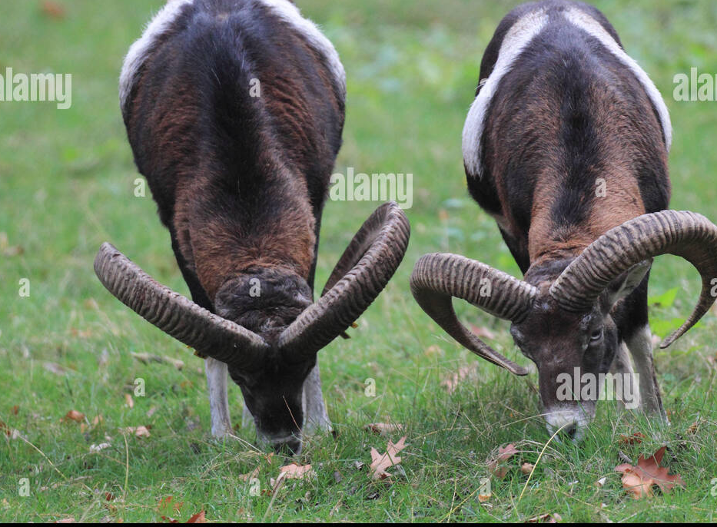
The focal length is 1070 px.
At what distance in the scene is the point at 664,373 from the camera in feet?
24.2

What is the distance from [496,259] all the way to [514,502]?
378 cm

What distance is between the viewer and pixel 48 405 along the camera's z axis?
7.63 metres

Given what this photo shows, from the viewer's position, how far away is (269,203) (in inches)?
255

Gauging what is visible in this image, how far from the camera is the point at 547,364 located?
19.2ft

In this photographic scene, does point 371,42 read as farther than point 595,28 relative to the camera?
Yes

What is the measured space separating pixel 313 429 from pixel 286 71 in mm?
2353

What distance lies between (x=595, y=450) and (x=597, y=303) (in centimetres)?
81

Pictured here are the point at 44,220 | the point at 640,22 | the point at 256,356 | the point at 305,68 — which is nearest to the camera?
the point at 256,356

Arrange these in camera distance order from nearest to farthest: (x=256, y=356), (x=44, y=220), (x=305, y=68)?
1. (x=256, y=356)
2. (x=305, y=68)
3. (x=44, y=220)

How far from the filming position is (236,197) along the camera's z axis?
6.49 m

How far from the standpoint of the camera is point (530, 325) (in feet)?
19.1

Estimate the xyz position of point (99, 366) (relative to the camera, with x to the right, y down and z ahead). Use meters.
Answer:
(-1.98, 0.78, 8.25)

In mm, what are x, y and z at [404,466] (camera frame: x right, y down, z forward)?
(264, 1163, 6189)

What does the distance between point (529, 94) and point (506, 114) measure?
8.2 inches

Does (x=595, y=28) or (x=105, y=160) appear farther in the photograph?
(x=105, y=160)

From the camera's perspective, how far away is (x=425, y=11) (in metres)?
17.0

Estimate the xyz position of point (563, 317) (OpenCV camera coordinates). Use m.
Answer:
(1.10, 0.29, 5.77)

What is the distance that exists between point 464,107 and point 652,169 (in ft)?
23.6

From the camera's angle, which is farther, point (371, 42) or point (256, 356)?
point (371, 42)

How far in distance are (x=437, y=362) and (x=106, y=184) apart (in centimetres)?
607

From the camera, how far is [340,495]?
236 inches

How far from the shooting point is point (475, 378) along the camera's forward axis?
7.13 m
